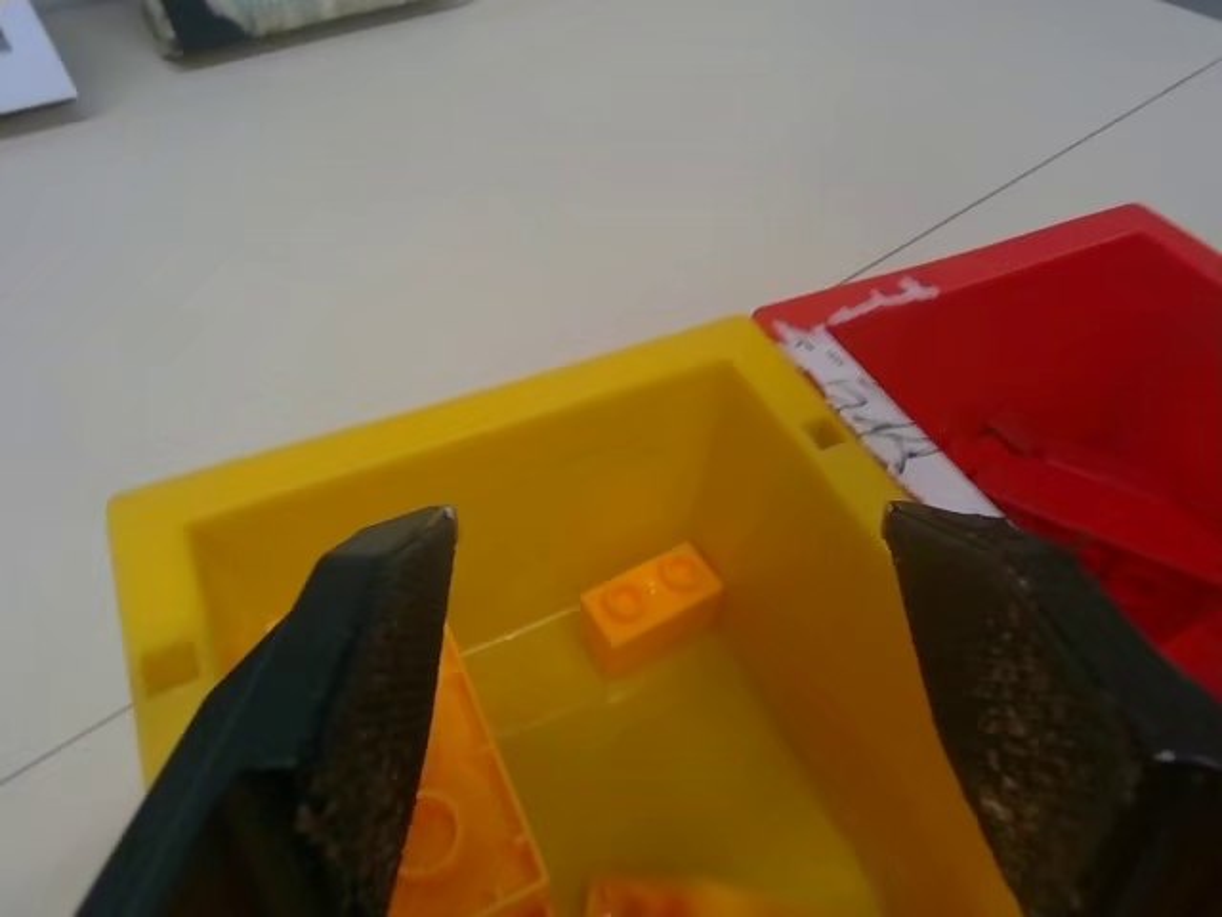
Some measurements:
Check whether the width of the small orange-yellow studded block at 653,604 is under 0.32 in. no
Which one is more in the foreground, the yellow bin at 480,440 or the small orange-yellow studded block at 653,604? the yellow bin
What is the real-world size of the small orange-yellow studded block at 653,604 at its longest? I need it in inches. 1.3 in
